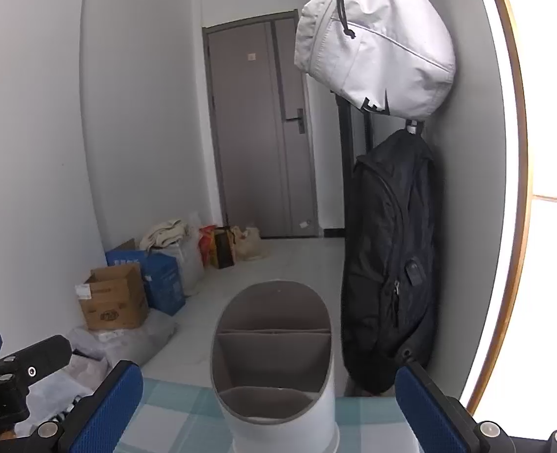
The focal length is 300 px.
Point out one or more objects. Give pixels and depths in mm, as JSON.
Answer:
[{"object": "black backpack", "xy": [394, 258], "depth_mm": 412}, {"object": "white bag", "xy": [371, 33], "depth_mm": 333}]

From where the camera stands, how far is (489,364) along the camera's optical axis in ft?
0.92

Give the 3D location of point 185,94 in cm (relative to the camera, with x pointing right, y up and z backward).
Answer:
(-73.6, 109.9, -223.1)

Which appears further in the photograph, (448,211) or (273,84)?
(273,84)

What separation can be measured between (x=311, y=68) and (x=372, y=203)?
22.2 cm

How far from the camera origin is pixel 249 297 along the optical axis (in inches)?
11.44

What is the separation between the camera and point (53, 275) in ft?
3.20

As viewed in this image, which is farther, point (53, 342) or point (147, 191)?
point (147, 191)

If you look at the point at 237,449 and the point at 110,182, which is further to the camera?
the point at 110,182

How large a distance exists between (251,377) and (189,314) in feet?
4.20

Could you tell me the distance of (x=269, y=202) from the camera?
8.685 ft

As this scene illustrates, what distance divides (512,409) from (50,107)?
1.68 meters

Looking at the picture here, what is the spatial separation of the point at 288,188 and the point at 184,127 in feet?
3.28

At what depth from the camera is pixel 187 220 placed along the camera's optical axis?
7.347 ft

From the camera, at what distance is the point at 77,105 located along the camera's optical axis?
1117 millimetres

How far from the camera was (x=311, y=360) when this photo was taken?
25.0 centimetres

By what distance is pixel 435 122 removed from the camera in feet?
1.43

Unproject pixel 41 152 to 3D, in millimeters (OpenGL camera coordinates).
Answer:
(-948, 349, -935)
